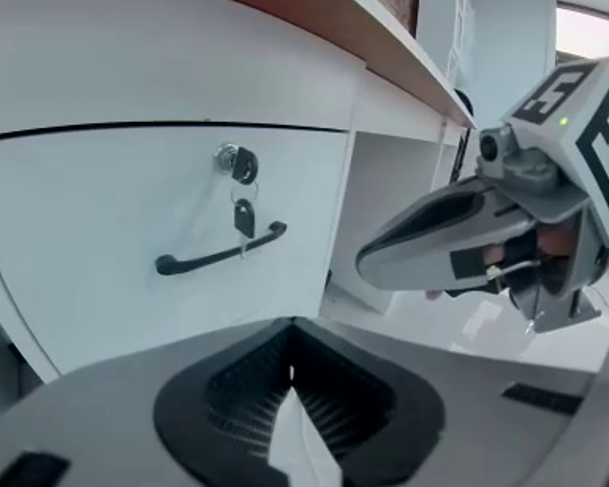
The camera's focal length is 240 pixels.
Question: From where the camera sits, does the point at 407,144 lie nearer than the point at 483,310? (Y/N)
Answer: Y

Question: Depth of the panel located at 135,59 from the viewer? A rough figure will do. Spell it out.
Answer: eighty-two millimetres

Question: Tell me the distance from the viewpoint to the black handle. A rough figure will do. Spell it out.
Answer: one hundred eighty-seven millimetres

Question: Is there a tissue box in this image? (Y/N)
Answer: N

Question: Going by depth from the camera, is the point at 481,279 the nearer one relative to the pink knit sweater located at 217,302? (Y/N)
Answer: not in the image

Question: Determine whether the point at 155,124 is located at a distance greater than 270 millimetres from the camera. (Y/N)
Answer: N

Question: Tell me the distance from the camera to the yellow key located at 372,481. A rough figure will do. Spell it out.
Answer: no yellow key visible

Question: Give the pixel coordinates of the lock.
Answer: 242,163

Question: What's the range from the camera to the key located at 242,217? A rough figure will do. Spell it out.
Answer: one hundred fifty-three millimetres

